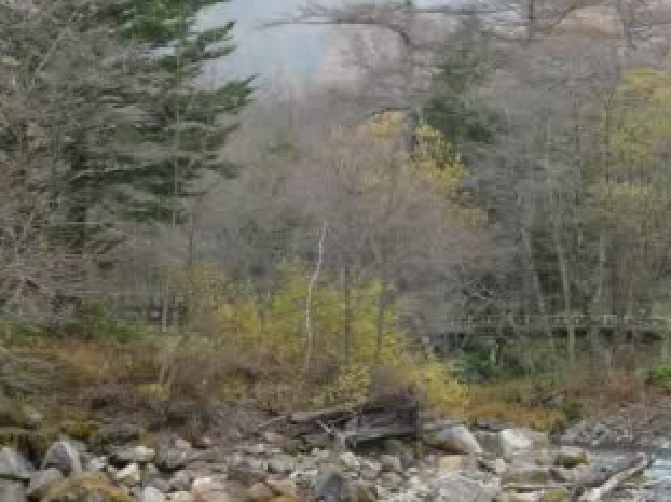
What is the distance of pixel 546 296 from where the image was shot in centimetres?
3316

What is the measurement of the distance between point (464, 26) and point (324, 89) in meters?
6.92

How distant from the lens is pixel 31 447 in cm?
1718

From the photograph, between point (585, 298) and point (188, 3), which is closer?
point (188, 3)

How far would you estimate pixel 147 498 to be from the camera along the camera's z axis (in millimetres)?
15249

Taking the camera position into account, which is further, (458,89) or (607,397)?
(458,89)

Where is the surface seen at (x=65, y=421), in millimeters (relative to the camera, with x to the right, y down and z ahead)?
(-4133, 2626, 18217)

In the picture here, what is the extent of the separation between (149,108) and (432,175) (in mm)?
8229

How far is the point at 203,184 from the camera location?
28.4 meters

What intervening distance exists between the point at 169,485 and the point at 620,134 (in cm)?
1760

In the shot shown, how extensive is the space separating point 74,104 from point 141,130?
3769 millimetres

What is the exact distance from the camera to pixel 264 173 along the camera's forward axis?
29.7 meters

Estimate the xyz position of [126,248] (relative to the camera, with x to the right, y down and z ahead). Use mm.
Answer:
(-3858, -34, 21946)

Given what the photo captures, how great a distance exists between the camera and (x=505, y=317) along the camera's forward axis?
31.5 metres

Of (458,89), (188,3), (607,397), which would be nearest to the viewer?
(188,3)

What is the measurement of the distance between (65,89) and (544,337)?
17.0 m

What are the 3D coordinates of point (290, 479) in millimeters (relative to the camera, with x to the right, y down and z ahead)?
(-640, 3244, 16526)

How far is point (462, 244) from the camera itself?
2709 centimetres

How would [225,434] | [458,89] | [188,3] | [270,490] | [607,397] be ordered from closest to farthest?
[270,490], [225,434], [188,3], [607,397], [458,89]

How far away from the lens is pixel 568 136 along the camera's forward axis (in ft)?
99.1

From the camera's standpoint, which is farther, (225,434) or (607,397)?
(607,397)

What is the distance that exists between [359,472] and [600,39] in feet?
54.2

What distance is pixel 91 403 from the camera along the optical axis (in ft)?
62.5
